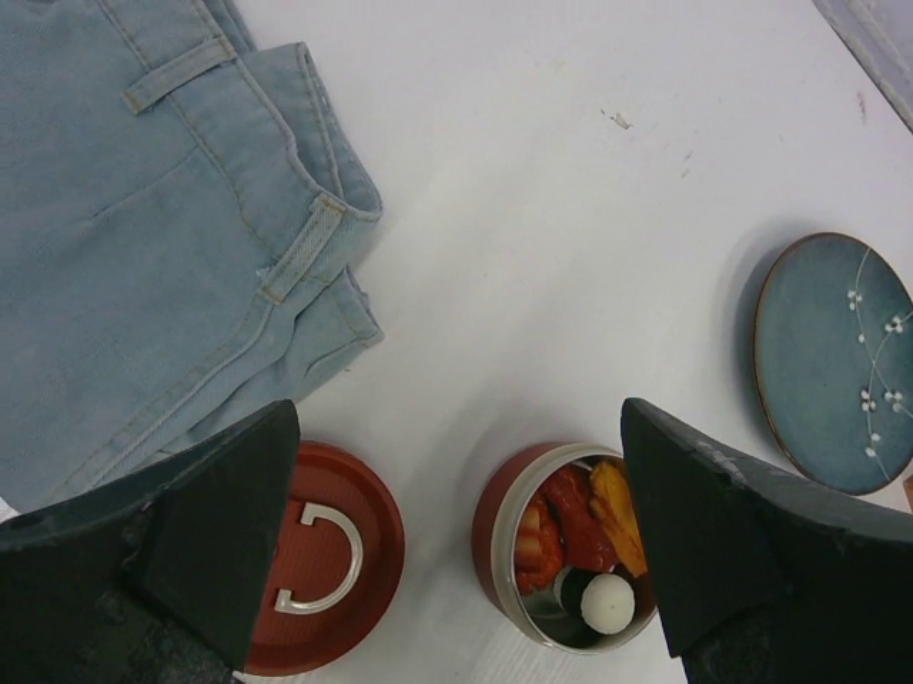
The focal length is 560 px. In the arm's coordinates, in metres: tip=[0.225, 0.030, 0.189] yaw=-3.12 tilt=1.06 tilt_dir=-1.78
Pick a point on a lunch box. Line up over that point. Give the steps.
Lunch box: at (492, 542)
Spot straight below the gripper: (338, 415)
Error right in the picture ≈ 0.077 m
Error up in the picture ≈ -0.069 m
Picture right, in the arm's axes = (cos(yaw), sin(yaw)) = (cos(-3.12), sin(-3.12)) = (-1.000, -0.022)
Picture up, in the arm's axes = (-sin(yaw), cos(yaw)) = (0.022, -1.000)
Move = error right × picture right + error up × picture up = 0.077 × (-1.000, -0.022) + (-0.069) × (0.022, -1.000) = (-0.079, 0.067) m
Goal = tip + move = (0.225, 0.030) + (-0.079, 0.067) = (0.146, 0.097) m
Length of the move = √((-0.079)² + 0.067²) = 0.104 m
Lined up already (within 0.02 m)? 0.104 ≥ 0.02, so no
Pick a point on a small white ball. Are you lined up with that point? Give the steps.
Small white ball: at (607, 602)
Spot straight below the gripper: (338, 415)
Error right in the picture ≈ 0.139 m
Error up in the picture ≈ -0.103 m
Picture right, in the arm's axes = (cos(yaw), sin(yaw)) = (cos(-3.12), sin(-3.12)) = (-1.000, -0.022)
Picture up, in the arm's axes = (-sin(yaw), cos(yaw)) = (0.022, -1.000)
Move = error right × picture right + error up × picture up = 0.139 × (-1.000, -0.022) + (-0.103) × (0.022, -1.000) = (-0.141, 0.100) m
Goal = tip + move = (0.225, 0.030) + (-0.141, 0.100) = (0.084, 0.130) m
Length of the move = √((-0.141)² + 0.100²) = 0.173 m
Lined up (within 0.02 m)? 0.173 ≥ 0.02, so no
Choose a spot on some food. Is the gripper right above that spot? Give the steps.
Food: at (571, 508)
Spot straight below the gripper: (338, 415)
Error right in the picture ≈ 0.125 m
Error up in the picture ≈ -0.054 m
Picture right, in the arm's axes = (cos(yaw), sin(yaw)) = (cos(-3.12), sin(-3.12)) = (-1.000, -0.022)
Picture up, in the arm's axes = (-sin(yaw), cos(yaw)) = (0.022, -1.000)
Move = error right × picture right + error up × picture up = 0.125 × (-1.000, -0.022) + (-0.054) × (0.022, -1.000) = (-0.126, 0.051) m
Goal = tip + move = (0.225, 0.030) + (-0.126, 0.051) = (0.099, 0.081) m
Length of the move = √((-0.126)² + 0.051²) = 0.136 m
Lined up (within 0.02 m)? 0.136 ≥ 0.02, so no
